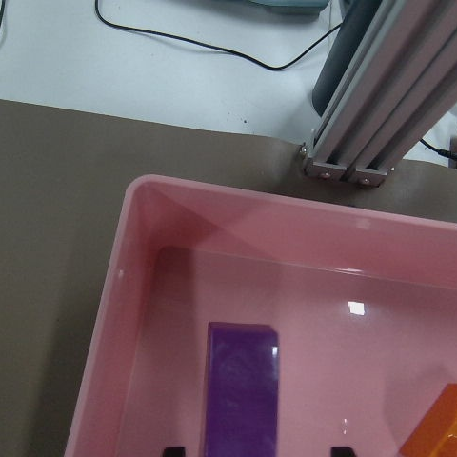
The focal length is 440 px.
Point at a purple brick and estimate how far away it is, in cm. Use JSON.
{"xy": [241, 390], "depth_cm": 28.0}
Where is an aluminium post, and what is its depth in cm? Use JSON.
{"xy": [399, 95], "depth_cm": 26.3}
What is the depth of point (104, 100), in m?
0.51
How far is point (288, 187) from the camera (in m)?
0.37
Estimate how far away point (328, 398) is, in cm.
31.4
